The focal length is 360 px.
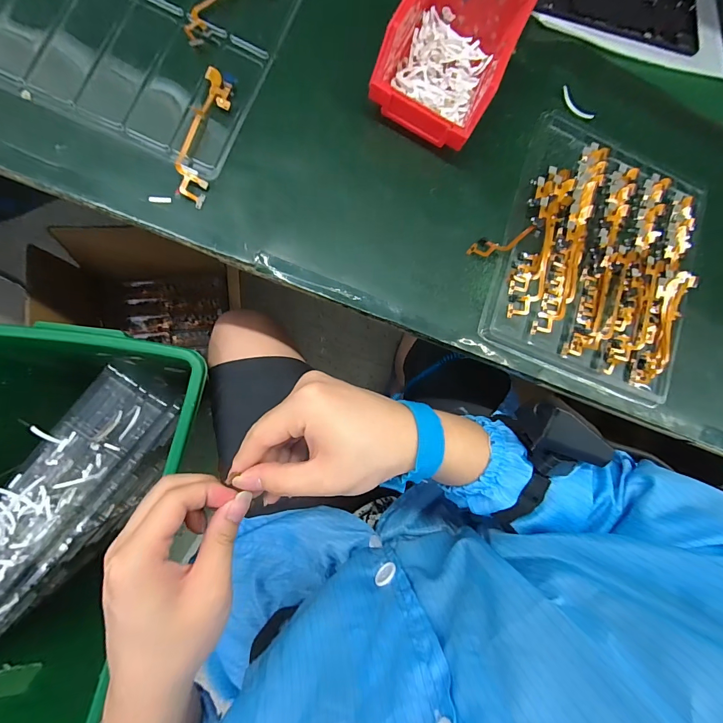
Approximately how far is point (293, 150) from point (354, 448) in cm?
29.7

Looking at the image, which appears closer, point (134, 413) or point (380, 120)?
point (380, 120)

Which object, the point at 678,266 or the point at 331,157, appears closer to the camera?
the point at 331,157

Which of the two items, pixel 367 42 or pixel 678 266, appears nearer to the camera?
pixel 367 42

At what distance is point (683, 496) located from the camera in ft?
0.84

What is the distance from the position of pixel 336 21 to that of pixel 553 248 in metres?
0.32

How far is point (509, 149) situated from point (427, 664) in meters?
0.46

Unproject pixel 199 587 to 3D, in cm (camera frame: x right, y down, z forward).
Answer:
(-9.4, 13.0, 21.0)

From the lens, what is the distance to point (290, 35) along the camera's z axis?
0.36m

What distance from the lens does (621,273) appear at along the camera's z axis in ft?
1.30

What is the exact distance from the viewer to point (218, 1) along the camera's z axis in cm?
35.6

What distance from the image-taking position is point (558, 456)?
257 mm

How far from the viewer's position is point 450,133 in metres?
0.35

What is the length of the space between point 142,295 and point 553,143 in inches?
34.66

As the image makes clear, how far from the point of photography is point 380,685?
20.1 cm

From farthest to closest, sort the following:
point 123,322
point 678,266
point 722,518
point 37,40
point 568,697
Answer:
point 123,322 → point 678,266 → point 37,40 → point 722,518 → point 568,697

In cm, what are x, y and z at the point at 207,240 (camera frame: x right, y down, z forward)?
(-13.9, -10.8, 32.6)

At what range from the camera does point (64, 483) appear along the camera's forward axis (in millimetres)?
434

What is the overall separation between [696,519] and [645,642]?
0.12 metres

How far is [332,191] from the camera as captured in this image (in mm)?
356

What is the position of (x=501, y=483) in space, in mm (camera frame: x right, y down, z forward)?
(98, 85, 254)

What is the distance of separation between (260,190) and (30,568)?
1.682ft

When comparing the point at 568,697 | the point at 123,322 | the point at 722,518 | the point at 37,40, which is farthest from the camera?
the point at 123,322
